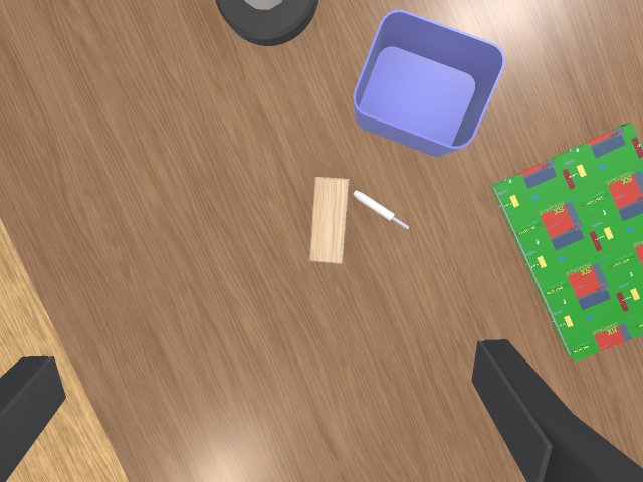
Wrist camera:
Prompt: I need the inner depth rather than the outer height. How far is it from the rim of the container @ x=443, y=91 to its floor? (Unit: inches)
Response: 3 inches

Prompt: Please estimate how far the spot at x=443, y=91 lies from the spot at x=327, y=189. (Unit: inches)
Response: 5 inches

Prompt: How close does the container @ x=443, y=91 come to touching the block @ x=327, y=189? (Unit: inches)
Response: 2 inches

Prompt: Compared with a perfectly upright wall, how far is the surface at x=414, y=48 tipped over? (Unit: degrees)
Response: 1 degree

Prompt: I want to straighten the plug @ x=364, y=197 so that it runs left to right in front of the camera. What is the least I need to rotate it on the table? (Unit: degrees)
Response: 33 degrees

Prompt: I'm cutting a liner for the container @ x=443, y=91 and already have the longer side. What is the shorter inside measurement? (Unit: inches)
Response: 3 inches

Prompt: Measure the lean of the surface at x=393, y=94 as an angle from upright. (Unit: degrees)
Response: 90 degrees

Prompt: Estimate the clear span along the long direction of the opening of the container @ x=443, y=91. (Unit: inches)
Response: 4 inches

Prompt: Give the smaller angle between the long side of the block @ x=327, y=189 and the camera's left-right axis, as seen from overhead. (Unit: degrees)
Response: 86 degrees

